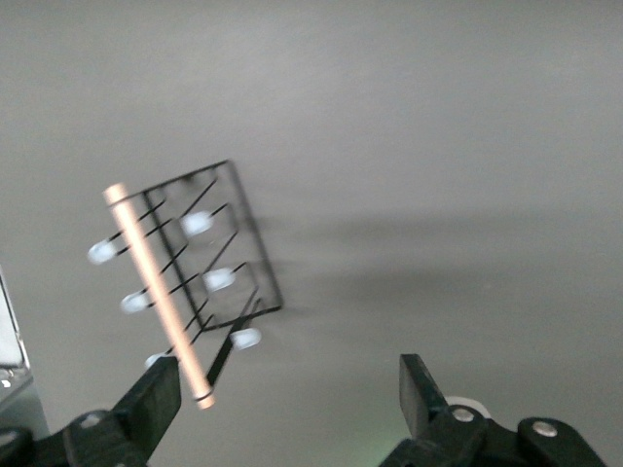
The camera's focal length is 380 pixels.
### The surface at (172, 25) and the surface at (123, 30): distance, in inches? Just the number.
2.5

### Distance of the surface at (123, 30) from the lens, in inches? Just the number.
18.5

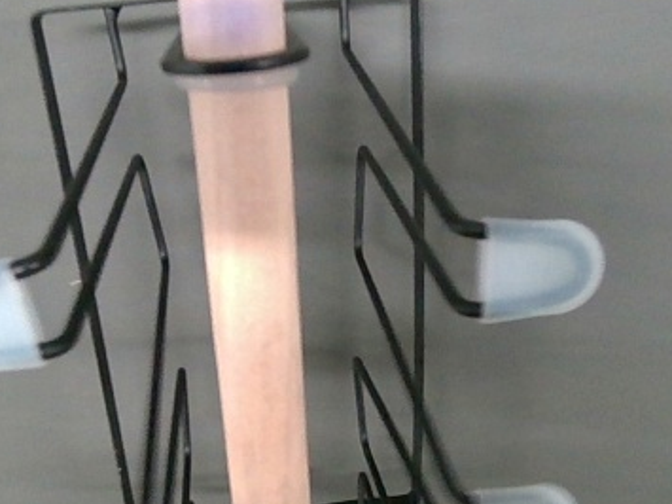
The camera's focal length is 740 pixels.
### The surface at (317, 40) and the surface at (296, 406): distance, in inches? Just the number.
8.2

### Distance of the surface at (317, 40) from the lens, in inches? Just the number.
11.7

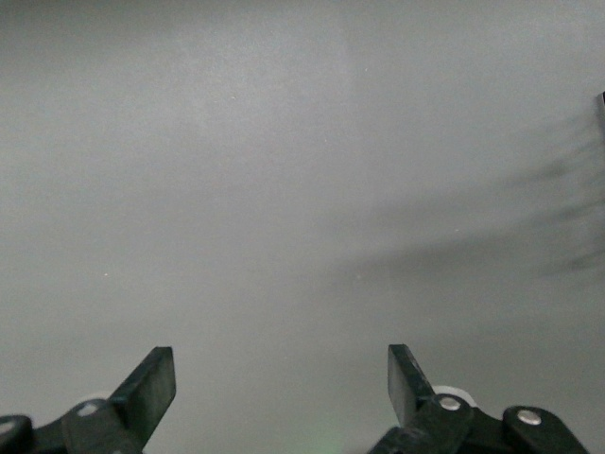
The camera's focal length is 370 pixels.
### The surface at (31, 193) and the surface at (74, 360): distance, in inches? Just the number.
11.5

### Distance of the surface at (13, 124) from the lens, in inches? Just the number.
20.8

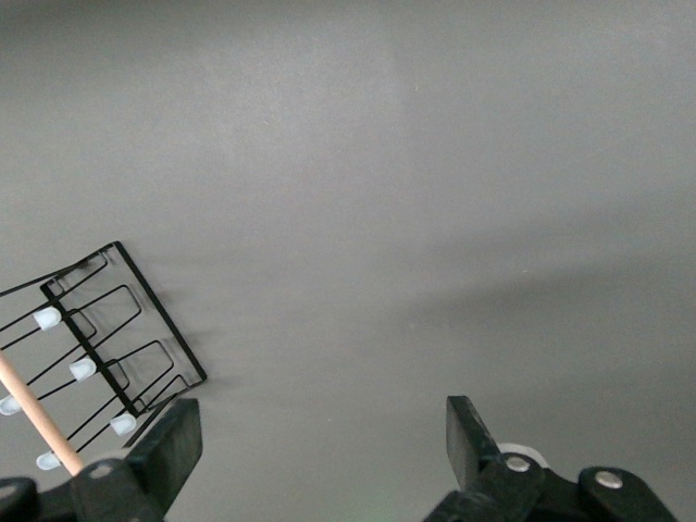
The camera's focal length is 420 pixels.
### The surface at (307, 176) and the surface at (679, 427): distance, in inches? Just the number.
23.2

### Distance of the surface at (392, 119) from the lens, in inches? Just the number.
19.3

